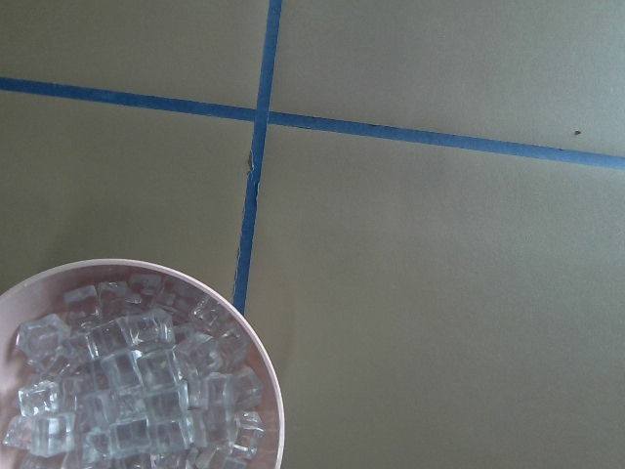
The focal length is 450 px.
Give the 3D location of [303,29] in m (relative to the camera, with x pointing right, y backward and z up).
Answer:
(-0.008, -0.364, 0.164)

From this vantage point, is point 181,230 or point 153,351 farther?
point 181,230

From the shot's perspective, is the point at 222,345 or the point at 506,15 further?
the point at 506,15

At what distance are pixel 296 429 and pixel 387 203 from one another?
0.650 feet

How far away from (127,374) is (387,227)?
0.22 m

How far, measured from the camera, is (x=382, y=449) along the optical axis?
0.37 metres

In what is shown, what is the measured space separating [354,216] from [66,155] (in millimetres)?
233

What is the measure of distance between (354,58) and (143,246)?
0.749ft

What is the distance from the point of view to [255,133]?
14.30 inches

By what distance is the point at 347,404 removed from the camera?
1.212 feet

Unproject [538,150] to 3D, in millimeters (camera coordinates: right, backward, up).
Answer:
(187, -375, 68)

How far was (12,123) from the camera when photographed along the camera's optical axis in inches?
13.93

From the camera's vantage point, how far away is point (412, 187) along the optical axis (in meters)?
0.37

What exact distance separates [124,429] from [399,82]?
328 millimetres

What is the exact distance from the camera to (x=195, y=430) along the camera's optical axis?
1.003 feet

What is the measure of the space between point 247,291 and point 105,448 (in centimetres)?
14.4

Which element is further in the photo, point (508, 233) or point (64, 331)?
point (508, 233)

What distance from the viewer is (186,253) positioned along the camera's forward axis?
362mm

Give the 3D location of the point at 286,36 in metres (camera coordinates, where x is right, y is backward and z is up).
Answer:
(-0.022, -0.363, 0.158)

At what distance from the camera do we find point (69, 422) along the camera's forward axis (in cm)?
29.9

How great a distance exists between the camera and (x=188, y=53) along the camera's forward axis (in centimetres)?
36.0
